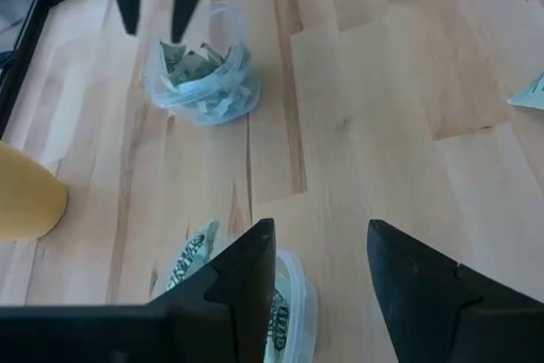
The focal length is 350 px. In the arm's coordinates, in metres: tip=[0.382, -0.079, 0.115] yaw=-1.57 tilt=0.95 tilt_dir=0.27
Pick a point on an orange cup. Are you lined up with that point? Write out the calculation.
Orange cup: pixel (6, 196)
Where the gripper would land, going straight down: (374, 300)
Offset right in the image ~ -0.279 m
Offset up in the image ~ 0.089 m
Image right, in the arm's axes = (cos(yaw), sin(yaw)) = (cos(-1.57), sin(-1.57)) = (0.001, -1.000)
Image up, in the arm's axes = (-sin(yaw), cos(yaw)) = (1.000, 0.001)
Move = offset right * image right + offset up * image up = -0.279 * (0.001, -1.000) + 0.089 * (1.000, 0.001) = (0.089, 0.279) m
Target = tip + move = (0.382, -0.079) + (0.089, 0.279) = (0.471, 0.200) m
Distance to move = sqrt(0.089**2 + 0.279**2) = 0.293 m
Lined up (within 0.02 m)? 0.293 >= 0.02, so no
